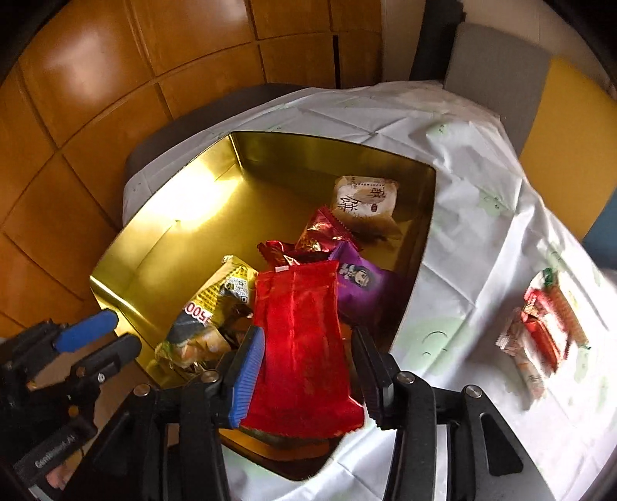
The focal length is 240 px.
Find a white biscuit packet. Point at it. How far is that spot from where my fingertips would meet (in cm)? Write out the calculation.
Where the fingertips would meet: pixel (308, 335), depth: about 12.9 cm
White biscuit packet: pixel (363, 202), depth: about 20.0 cm
Ahead = object depth - fingertip depth = 20.0 - 12.9 = 7.1 cm
Right of the fingertips: about 4.9 cm
Down from the fingertips: about -9.6 cm
Distance = sqrt(ahead^2 + right^2 + down^2) = sqrt(7.1^2 + 4.9^2 + (-9.6)^2) = 12.9 cm
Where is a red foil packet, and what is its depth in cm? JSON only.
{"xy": [300, 397], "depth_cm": 10.5}
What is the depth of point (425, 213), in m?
0.194
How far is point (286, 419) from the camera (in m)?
0.099
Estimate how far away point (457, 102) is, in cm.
45.0
